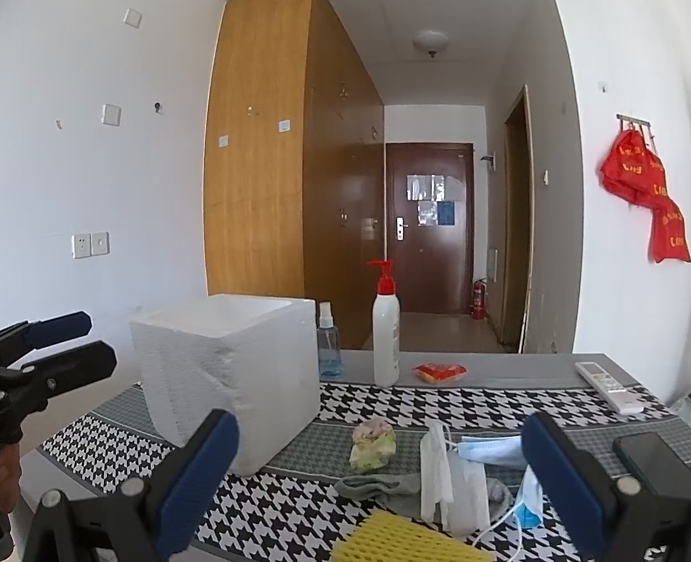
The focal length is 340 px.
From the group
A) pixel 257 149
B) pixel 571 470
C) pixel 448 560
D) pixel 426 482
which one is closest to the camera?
pixel 571 470

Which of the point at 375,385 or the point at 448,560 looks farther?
the point at 375,385

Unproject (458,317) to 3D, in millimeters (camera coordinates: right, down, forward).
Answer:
(1274, 406, 3695)

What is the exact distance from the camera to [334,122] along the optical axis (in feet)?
6.554

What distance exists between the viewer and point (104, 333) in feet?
3.587

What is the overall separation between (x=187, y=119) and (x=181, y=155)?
198 mm

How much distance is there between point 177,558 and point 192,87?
1927 mm

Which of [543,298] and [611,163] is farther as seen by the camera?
[543,298]

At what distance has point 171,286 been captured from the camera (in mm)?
1503

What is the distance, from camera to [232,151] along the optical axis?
64.40 inches

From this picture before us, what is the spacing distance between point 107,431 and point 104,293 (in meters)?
0.961

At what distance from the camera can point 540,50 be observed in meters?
1.398

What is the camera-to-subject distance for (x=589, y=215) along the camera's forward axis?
45.37 inches

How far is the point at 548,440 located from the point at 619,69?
1838 mm

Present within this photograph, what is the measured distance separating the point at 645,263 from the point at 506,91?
1997 millimetres

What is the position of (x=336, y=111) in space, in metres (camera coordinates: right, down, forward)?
(-0.079, -1.098, 2.020)

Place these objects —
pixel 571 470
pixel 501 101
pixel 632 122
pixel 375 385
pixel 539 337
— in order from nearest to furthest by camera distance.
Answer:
pixel 571 470 < pixel 375 385 < pixel 632 122 < pixel 539 337 < pixel 501 101

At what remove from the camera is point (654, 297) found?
3.574 ft

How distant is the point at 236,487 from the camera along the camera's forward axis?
0.293 metres

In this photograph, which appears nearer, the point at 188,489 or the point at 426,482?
the point at 188,489

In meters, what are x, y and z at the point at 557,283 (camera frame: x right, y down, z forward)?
(1.070, -0.007, 1.505)

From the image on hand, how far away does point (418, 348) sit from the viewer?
2.803 metres

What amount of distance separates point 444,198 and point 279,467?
12.515 feet
